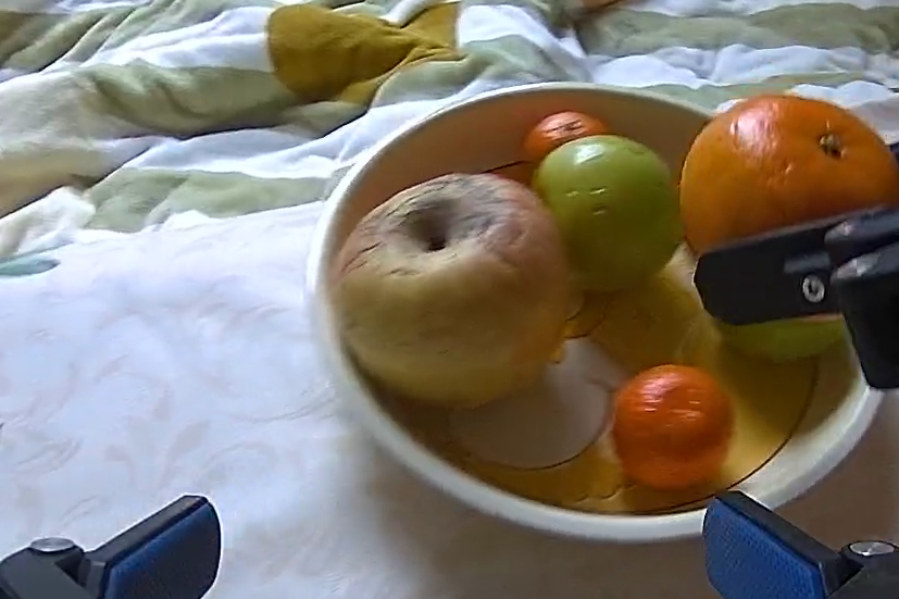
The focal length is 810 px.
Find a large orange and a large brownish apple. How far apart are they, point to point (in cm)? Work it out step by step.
Large orange: at (777, 161), depth ≈ 16.8 cm
Large brownish apple: at (451, 279), depth ≈ 21.4 cm
Gap in the image plane ≈ 7.7 cm
Depth gap = 21.4 - 16.8 = 4.6 cm
Straight-line distance = √(gap in the image plane² + depth gap²) = √(7.7² + 4.6²) = 9.0 cm
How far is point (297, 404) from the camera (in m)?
0.264
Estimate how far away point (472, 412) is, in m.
0.254
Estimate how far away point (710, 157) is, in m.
0.179
